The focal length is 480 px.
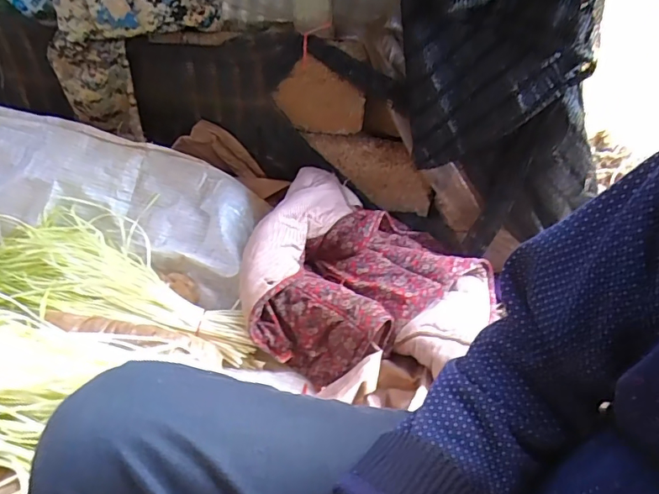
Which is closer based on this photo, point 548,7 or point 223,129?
point 548,7

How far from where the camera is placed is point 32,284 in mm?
851

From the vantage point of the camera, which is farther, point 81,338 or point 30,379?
point 81,338

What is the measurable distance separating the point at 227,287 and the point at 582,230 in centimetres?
73.9

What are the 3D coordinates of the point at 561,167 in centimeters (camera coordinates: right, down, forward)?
(45.6, -15.7, 98.1)

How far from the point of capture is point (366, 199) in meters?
1.092

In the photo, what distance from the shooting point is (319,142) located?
105.4 cm

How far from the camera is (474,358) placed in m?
0.384

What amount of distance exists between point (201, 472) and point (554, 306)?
0.256m

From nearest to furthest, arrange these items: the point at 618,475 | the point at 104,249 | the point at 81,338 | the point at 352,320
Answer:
the point at 618,475 < the point at 81,338 < the point at 352,320 < the point at 104,249

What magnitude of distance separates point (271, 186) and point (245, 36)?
1.026 feet

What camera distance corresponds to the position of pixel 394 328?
84.0 centimetres

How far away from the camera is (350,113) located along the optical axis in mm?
1014

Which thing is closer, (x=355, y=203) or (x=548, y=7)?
(x=548, y=7)

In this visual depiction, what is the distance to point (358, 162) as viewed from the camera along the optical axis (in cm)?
107.0

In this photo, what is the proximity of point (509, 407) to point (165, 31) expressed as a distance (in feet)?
2.878

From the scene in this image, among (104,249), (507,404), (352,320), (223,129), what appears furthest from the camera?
(223,129)

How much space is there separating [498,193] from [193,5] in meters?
0.719

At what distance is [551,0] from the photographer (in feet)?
2.652

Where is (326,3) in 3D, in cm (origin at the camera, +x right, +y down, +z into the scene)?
(-0.7, -51.8, 102.6)

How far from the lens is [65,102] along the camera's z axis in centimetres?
101.2

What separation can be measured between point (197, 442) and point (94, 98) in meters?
0.864

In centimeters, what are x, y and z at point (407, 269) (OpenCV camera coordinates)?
(14.7, 4.3, 92.8)
